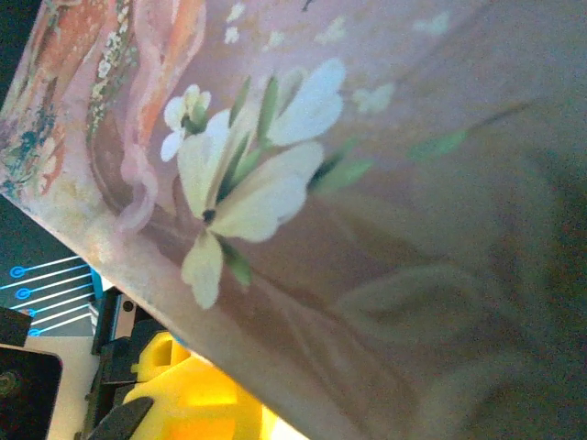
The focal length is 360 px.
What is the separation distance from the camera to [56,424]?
0.466ft

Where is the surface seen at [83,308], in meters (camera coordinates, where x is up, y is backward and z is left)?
(-0.147, -0.618, 0.368)

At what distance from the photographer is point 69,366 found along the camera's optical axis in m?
0.153

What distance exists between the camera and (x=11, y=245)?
0.522 metres

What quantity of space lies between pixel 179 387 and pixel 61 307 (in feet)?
2.133

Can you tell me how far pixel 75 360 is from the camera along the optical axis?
6.19 inches

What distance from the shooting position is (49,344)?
14.7 centimetres

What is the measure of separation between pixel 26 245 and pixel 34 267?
0.038 metres

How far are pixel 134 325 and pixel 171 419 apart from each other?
0.123 metres

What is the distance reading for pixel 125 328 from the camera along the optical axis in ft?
0.588

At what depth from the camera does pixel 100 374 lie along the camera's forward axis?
159mm

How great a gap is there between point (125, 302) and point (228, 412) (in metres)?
0.152

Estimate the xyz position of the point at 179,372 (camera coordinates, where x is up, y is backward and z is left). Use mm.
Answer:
(-30, -71, 23)

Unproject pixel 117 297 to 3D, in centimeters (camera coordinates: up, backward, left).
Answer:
(-3.9, -18.9, 9.4)

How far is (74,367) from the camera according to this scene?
0.510 feet

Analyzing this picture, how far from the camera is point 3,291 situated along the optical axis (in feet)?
1.728

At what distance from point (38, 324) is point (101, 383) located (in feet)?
1.761
